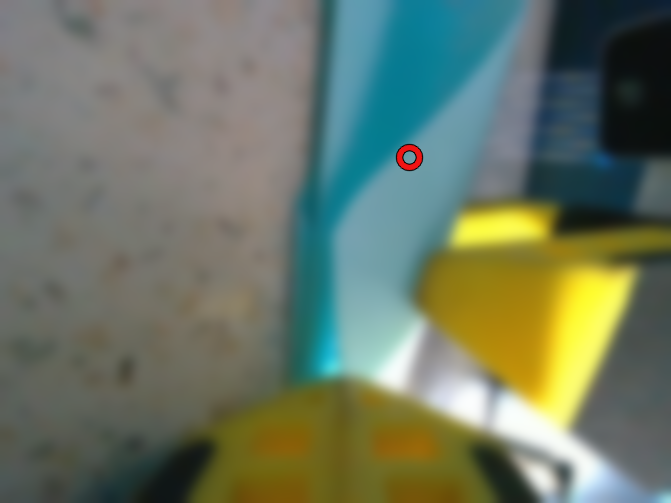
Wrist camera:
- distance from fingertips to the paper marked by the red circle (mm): 60
